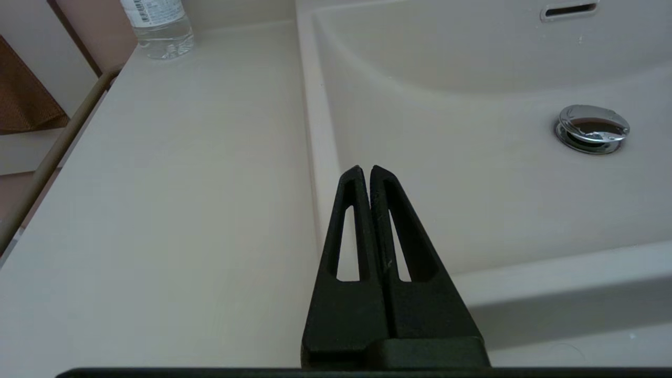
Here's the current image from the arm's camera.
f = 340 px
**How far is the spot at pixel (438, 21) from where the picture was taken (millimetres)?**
377

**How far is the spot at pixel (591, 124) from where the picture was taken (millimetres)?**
362

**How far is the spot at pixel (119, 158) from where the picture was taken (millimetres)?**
320

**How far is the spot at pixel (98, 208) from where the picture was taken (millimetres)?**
281

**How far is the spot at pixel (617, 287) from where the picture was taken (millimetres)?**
143

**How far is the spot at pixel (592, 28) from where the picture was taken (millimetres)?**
387

